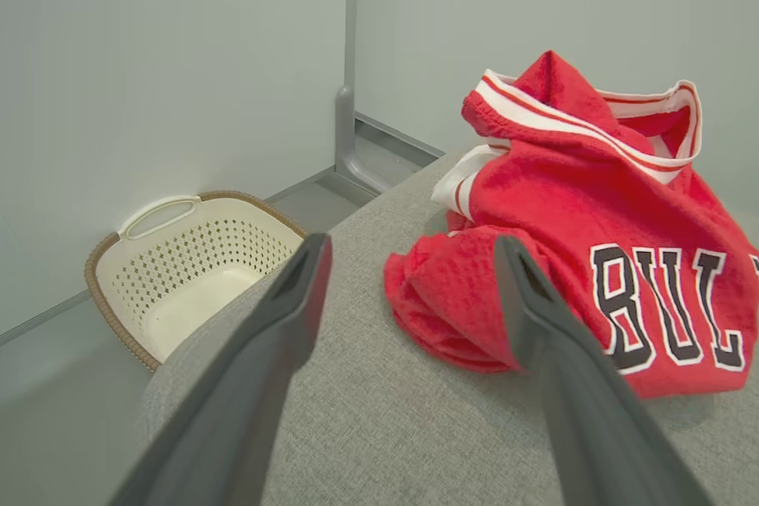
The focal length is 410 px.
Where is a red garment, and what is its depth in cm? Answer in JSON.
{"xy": [579, 181], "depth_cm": 20.9}
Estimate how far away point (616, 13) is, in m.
0.630
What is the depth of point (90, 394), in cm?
49.9
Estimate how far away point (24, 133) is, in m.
0.404
